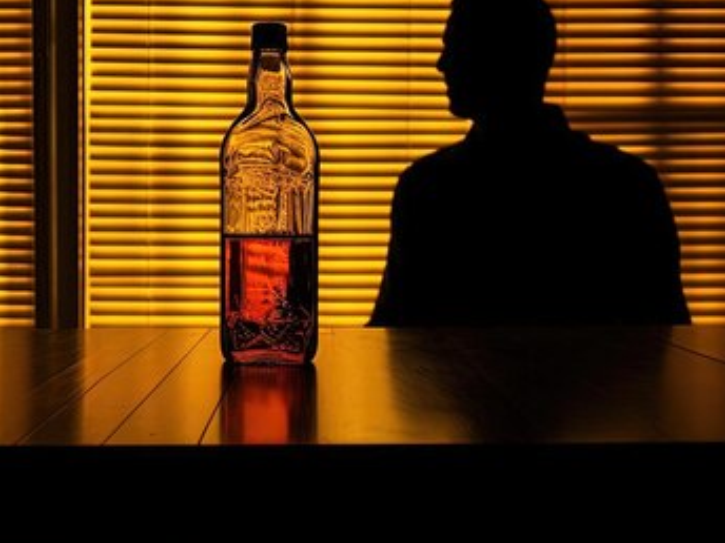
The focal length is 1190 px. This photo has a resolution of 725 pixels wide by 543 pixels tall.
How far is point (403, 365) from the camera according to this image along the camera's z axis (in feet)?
3.83

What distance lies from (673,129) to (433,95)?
2.12 feet

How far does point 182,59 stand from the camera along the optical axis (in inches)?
121

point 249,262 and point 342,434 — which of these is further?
point 249,262

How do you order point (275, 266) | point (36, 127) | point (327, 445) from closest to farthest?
point (327, 445) < point (275, 266) < point (36, 127)

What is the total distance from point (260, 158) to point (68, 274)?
1.98 meters

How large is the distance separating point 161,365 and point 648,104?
2.28 m

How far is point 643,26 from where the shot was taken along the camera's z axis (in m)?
3.16

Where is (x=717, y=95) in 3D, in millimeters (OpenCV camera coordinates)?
(939, -468, 3192)

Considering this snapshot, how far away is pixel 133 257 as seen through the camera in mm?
3109

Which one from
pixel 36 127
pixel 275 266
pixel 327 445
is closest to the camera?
pixel 327 445

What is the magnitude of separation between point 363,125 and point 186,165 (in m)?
0.48

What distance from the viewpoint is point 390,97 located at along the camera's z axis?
3117 millimetres

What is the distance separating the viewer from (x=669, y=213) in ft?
5.77

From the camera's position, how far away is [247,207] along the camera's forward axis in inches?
48.2

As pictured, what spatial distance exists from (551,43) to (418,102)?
123cm

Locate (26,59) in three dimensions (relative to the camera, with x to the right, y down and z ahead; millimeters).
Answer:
(-876, -551, 3023)

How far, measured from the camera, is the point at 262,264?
1119mm

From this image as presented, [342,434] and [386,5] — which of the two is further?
[386,5]

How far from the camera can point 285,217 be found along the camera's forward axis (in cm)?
124

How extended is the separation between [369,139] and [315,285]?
2.01 meters

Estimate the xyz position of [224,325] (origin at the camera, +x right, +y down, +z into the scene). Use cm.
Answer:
(-14, 5, 117)

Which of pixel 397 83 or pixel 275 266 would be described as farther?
pixel 397 83
